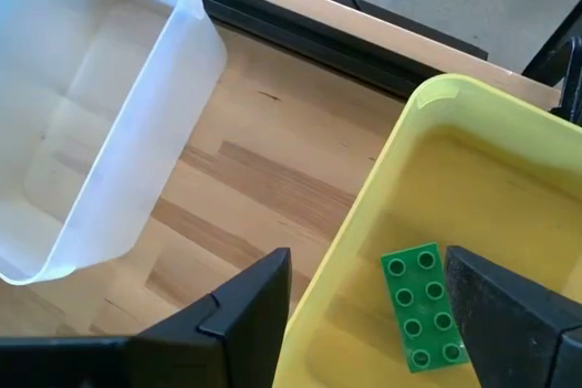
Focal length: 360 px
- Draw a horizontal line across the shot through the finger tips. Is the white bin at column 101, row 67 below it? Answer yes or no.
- No.
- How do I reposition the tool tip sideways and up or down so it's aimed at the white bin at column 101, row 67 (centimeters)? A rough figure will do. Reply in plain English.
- Translate 19 cm to the left and 5 cm up.
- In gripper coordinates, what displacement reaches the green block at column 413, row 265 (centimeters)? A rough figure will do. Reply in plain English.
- In the gripper's own frame, the offset from the fingertips to the green block at column 413, row 265 is 3 cm to the right, 4 cm down and 6 cm forward.
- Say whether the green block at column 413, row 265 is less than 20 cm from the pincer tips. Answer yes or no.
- yes
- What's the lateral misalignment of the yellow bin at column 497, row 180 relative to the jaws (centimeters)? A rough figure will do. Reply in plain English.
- Around 8 cm to the right.
